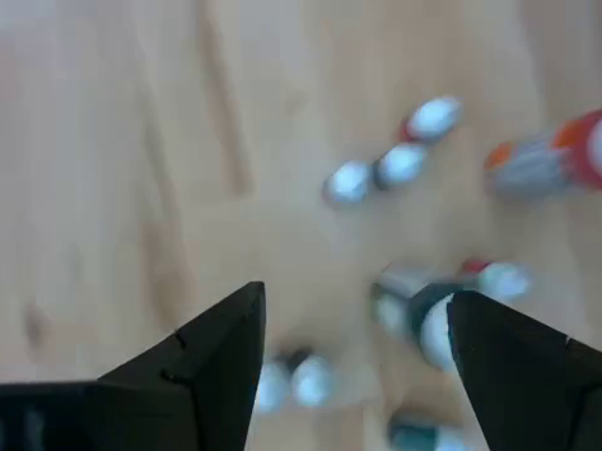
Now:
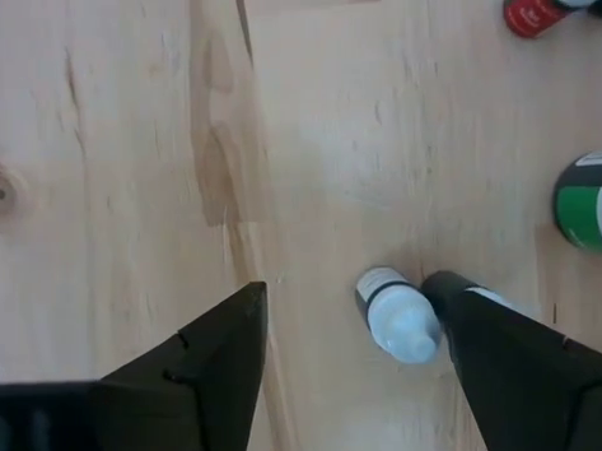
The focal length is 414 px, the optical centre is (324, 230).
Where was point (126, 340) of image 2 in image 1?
hidden
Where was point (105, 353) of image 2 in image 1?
hidden
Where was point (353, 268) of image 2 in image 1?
hidden
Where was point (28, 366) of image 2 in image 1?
hidden
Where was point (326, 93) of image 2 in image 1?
[225, 250]
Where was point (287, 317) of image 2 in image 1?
hidden
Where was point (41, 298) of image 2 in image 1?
hidden
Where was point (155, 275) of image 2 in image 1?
hidden
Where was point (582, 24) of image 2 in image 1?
[375, 194]
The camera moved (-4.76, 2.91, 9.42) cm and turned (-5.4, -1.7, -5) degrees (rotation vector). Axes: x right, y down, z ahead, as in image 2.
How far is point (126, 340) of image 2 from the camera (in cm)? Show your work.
In image 1: hidden, so can't triangulate
Estimated depth ~ 13.6 cm
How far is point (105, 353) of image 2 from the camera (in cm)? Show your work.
In image 1: hidden, so can't triangulate
Estimated depth ~ 13.5 cm
